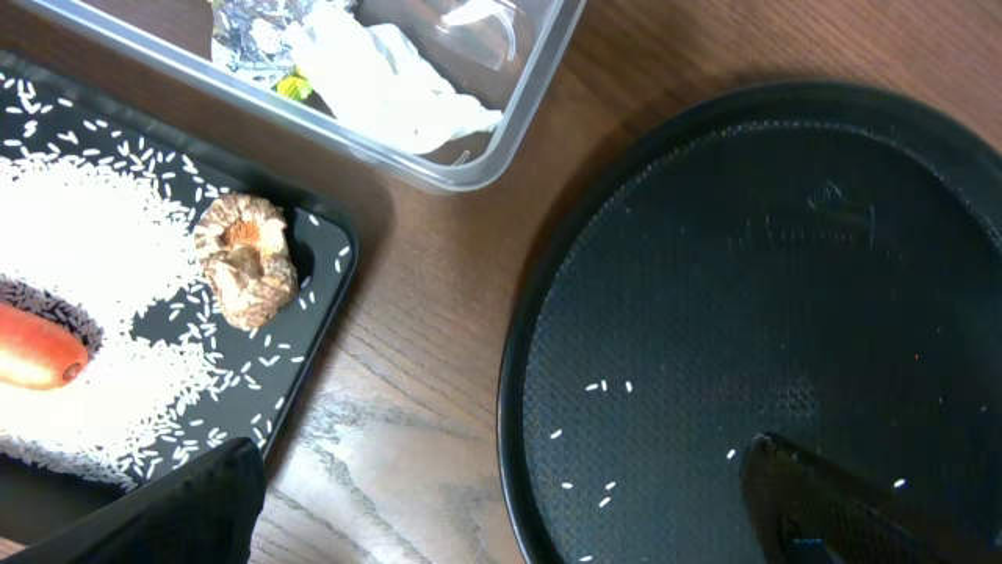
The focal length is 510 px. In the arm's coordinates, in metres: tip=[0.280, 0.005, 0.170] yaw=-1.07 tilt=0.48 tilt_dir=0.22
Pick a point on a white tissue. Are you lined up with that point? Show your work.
White tissue: at (384, 91)
Spot straight below the gripper: (454, 347)
Offset right in the picture ~ -0.037 m
Offset up in the picture ~ 0.125 m
Picture right, in the arm's axes = (cos(yaw), sin(yaw)) = (cos(-1.07), sin(-1.07)) = (0.480, -0.877)
Picture up, in the arm's axes = (-sin(yaw), cos(yaw)) = (0.877, 0.480)
Move = offset right * picture right + offset up * picture up = -0.037 * (0.480, -0.877) + 0.125 * (0.877, 0.480) = (0.092, 0.092) m
Goal = tip + move = (0.280, 0.005) + (0.092, 0.092) = (0.372, 0.097) m
Distance to move = sqrt(0.092**2 + 0.092**2) = 0.130 m
Lined up (within 0.02 m)? 0.130 >= 0.02, so no
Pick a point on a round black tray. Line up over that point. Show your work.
Round black tray: at (763, 289)
Spot straight below the gripper: (454, 347)
Offset right in the picture ~ 0.177 m
Offset up in the picture ~ 0.033 m
Picture right, in the arm's axes = (cos(yaw), sin(yaw)) = (cos(-1.07), sin(-1.07)) = (0.480, -0.877)
Picture up, in the arm's axes = (-sin(yaw), cos(yaw)) = (0.877, 0.480)
Move = offset right * picture right + offset up * picture up = 0.177 * (0.480, -0.877) + 0.033 * (0.877, 0.480) = (0.114, -0.139) m
Goal = tip + move = (0.280, 0.005) + (0.114, -0.139) = (0.394, -0.134) m
Distance to move = sqrt(0.114**2 + (-0.139)**2) = 0.180 m
Lined up before moving (within 0.02 m)? 0.180 >= 0.02, so no
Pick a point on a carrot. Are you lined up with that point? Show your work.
Carrot: at (43, 354)
Spot straight below the gripper: (454, 347)
Offset right in the picture ~ -0.186 m
Offset up in the picture ~ -0.001 m
Picture right, in the arm's axes = (cos(yaw), sin(yaw)) = (cos(-1.07), sin(-1.07)) = (0.480, -0.877)
Picture up, in the arm's axes = (-sin(yaw), cos(yaw)) = (0.877, 0.480)
Move = offset right * picture right + offset up * picture up = -0.186 * (0.480, -0.877) + (-0.001) * (0.877, 0.480) = (-0.090, 0.163) m
Goal = tip + move = (0.280, 0.005) + (-0.090, 0.163) = (0.190, 0.168) m
Distance to move = sqrt((-0.090)**2 + 0.163**2) = 0.186 m
Lined up (within 0.02 m)? 0.186 >= 0.02, so no
